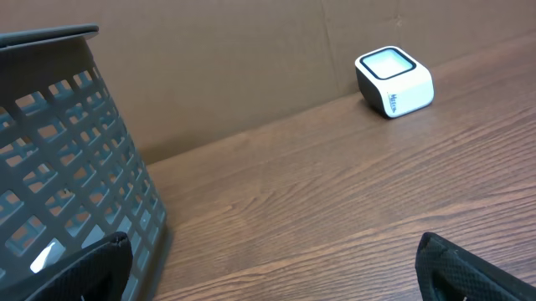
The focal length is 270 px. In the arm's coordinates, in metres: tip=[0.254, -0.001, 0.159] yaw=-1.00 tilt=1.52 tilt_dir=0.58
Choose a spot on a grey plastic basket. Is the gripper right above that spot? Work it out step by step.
Grey plastic basket: at (79, 193)
Where the gripper would land: below the picture
Offset right in the picture ≈ -0.170 m
Offset up in the picture ≈ 0.113 m
Picture right, in the arm's axes = (cos(yaw), sin(yaw)) = (cos(-1.00), sin(-1.00)) = (0.540, -0.841)
Picture up, in the arm's axes = (-sin(yaw), cos(yaw)) = (0.841, 0.540)
Move = offset right × picture right + offset up × picture up = -0.170 × (0.540, -0.841) + 0.113 × (0.841, 0.540) = (0.003, 0.204) m
Goal = tip + move = (0.254, -0.001) + (0.003, 0.204) = (0.257, 0.203) m
Length of the move = √(0.003² + 0.204²) = 0.204 m
Lined up (within 0.02 m)? 0.204 ≥ 0.02, so no
